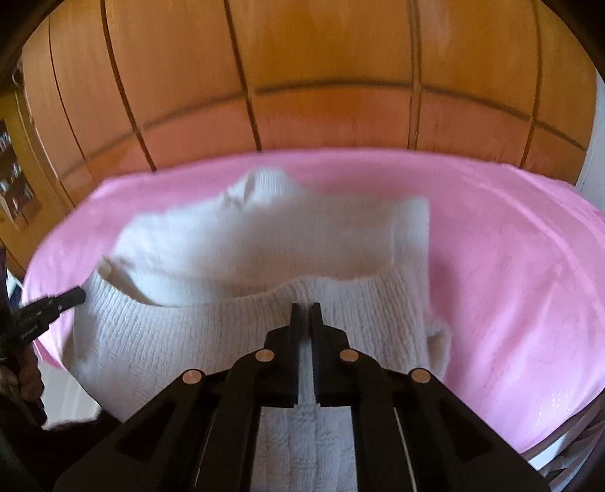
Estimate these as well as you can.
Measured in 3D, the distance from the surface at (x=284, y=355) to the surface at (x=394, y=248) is 0.153 m.
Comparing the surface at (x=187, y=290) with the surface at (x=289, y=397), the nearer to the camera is the surface at (x=289, y=397).
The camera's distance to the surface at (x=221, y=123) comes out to 0.470 m.
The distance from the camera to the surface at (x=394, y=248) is 0.199 m.
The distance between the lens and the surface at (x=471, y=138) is 0.379 m.
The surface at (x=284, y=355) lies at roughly 0.083 m from the camera.
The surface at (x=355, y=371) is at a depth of 0.072 m.
